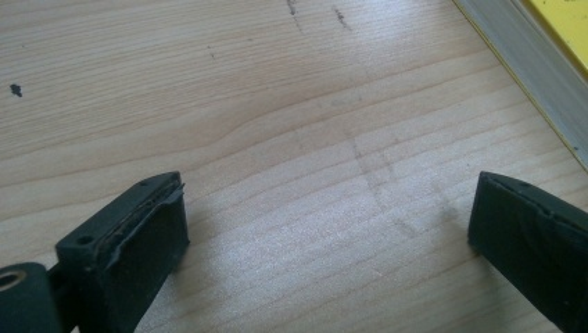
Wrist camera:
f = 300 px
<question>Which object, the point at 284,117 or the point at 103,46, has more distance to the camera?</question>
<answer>point at 103,46</answer>
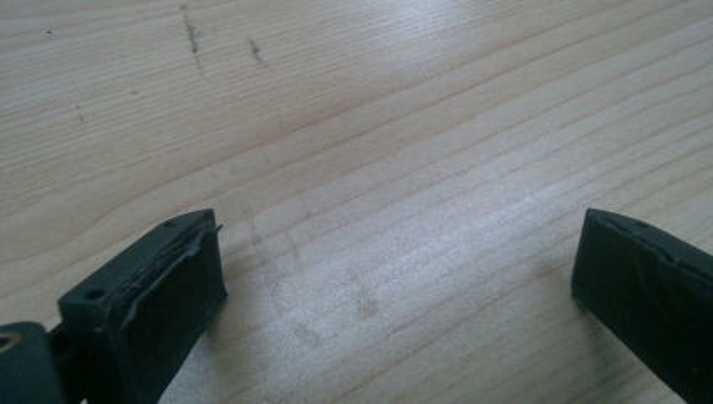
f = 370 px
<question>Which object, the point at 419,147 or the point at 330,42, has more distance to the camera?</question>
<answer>point at 330,42</answer>
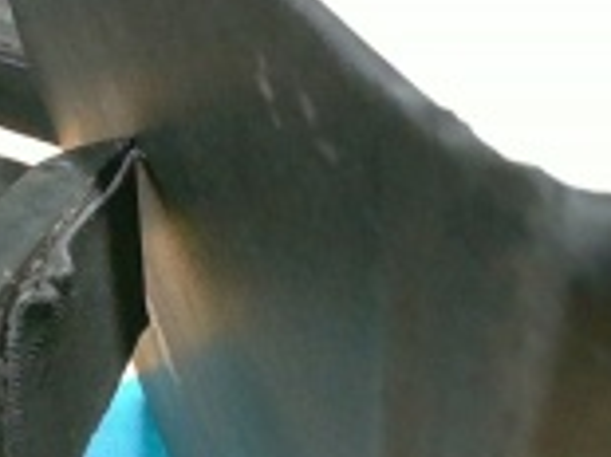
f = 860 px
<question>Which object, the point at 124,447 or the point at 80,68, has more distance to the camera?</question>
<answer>point at 124,447</answer>
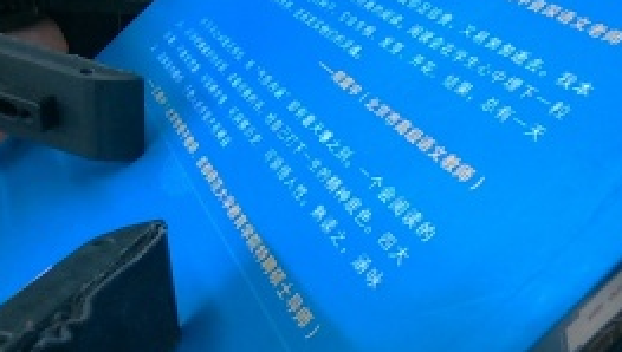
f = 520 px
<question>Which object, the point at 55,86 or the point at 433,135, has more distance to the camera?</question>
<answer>point at 55,86</answer>
